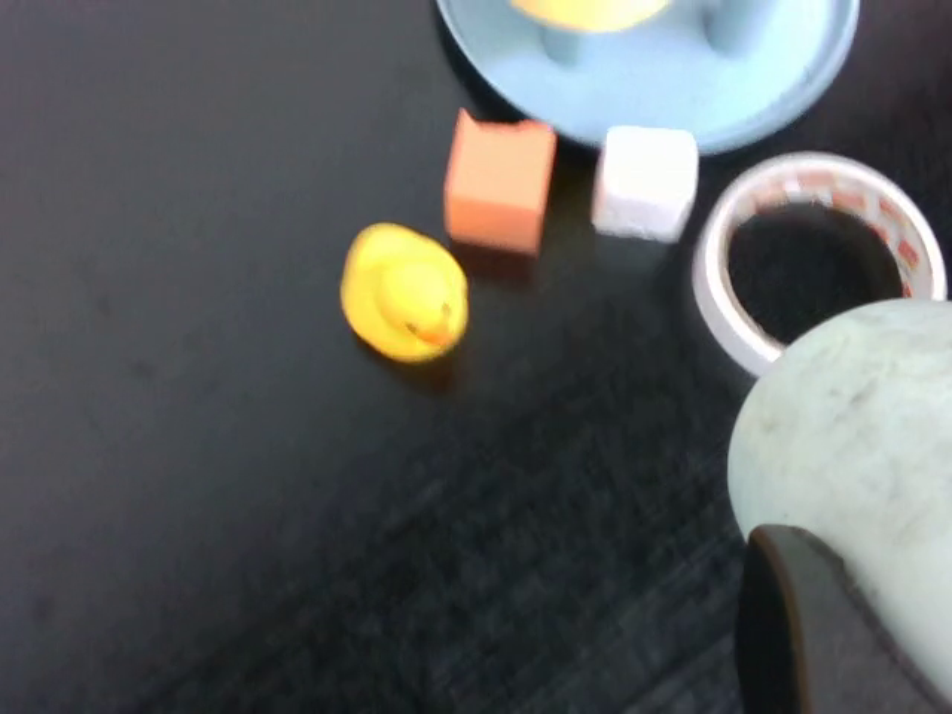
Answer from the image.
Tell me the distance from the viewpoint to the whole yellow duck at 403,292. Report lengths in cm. 32.1 centimeters
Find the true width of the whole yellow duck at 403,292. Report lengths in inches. 1.9 inches
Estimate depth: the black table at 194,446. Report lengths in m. 0.332 meters
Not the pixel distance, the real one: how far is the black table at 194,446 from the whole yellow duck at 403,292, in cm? 9.6 centimeters
